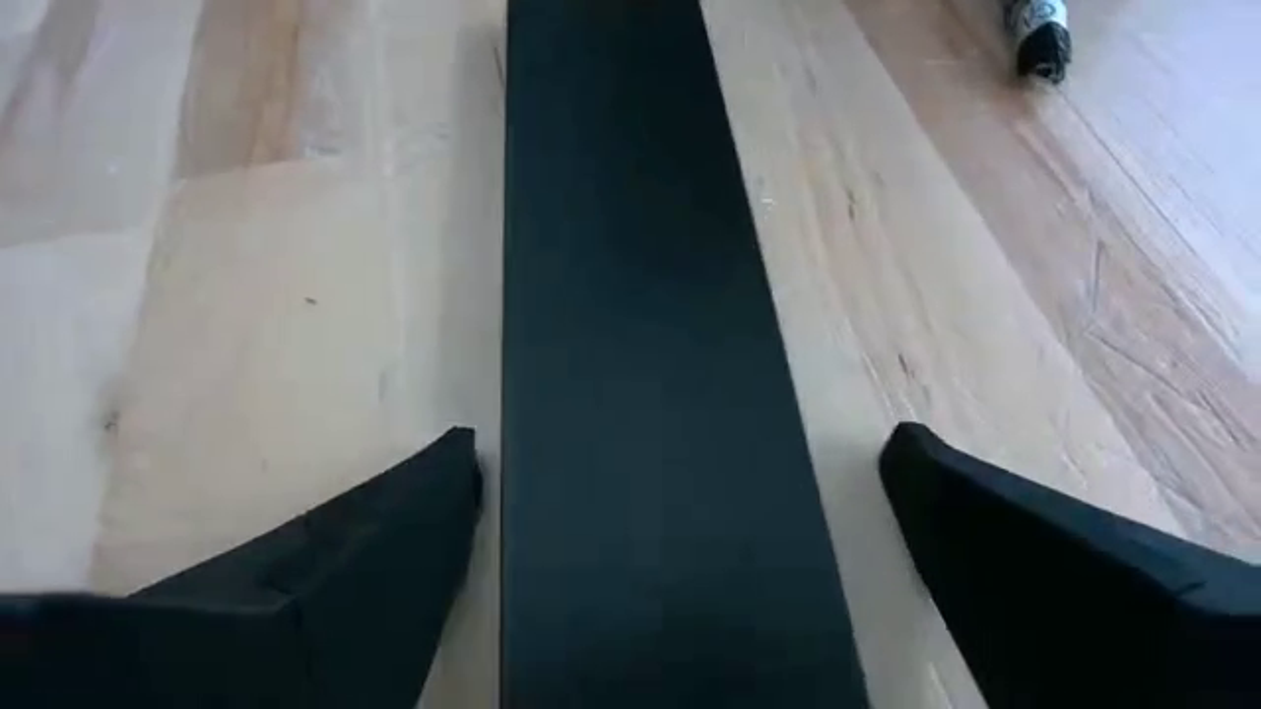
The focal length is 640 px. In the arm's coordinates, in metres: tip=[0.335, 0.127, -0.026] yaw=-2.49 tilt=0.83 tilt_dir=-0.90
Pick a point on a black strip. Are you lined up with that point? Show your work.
Black strip: at (661, 394)
Where the gripper would land if lowered straight down: (693, 464)
Error right in the picture ≈ -0.006 m
Error up in the picture ≈ 0.006 m
Picture right, in the arm's axes = (cos(yaw), sin(yaw)) = (cos(-2.49), sin(-2.49)) = (-0.795, -0.606)
Picture up, in the arm's axes = (-sin(yaw), cos(yaw)) = (0.606, -0.795)
Move = error right × picture right + error up × picture up = -0.006 × (-0.795, -0.606) + 0.006 × (0.606, -0.795) = (0.008, -0.001) m
Goal = tip + move = (0.335, 0.127) + (0.008, -0.001) = (0.343, 0.126) m
Length of the move = √(0.008² + (-0.001)²) = 0.008 m
Lined up (within 0.02 m)? 0.008 < 0.02, so yes
